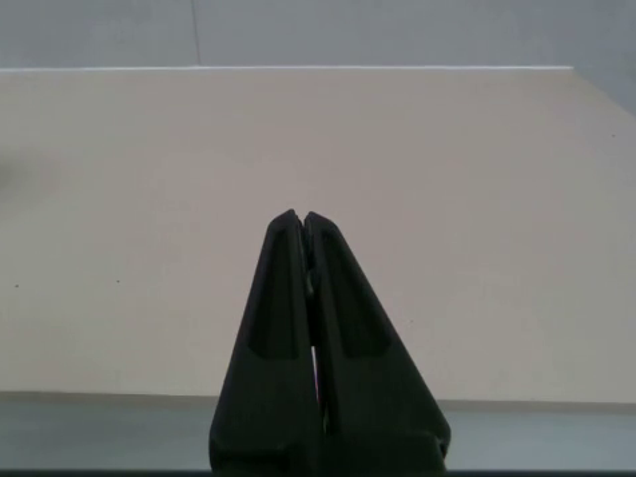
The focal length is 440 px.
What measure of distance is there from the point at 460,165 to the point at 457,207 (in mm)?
76

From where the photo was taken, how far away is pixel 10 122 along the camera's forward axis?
0.509 m

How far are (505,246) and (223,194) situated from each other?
0.275m

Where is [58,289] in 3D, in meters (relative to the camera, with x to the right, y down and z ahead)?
(-0.218, 0.043, 0.345)

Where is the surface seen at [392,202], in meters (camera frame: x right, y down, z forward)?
(0.074, -0.037, 0.453)

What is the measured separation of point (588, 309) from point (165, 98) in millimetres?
529

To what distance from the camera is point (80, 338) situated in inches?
12.49

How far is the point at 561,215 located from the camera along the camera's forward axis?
0.457 metres

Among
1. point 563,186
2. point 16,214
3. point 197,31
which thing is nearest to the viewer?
point 16,214

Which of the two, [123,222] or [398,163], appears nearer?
[123,222]

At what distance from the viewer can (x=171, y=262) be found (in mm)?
374

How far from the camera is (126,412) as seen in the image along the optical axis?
0.305 m

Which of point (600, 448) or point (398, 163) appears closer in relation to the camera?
point (600, 448)

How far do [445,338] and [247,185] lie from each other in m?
0.243

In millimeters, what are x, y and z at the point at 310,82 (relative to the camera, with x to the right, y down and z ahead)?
(-12, -224, 623)

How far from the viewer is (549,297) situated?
0.382m

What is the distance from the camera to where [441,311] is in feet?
1.187

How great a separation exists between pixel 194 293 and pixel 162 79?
0.392 m

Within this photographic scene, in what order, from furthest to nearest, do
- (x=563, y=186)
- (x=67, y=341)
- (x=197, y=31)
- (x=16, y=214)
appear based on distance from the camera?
(x=197, y=31) > (x=563, y=186) > (x=16, y=214) > (x=67, y=341)

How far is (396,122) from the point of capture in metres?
0.562

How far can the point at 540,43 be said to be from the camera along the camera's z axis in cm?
78.3

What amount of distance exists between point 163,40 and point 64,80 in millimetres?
188

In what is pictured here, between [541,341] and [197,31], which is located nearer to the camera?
[541,341]
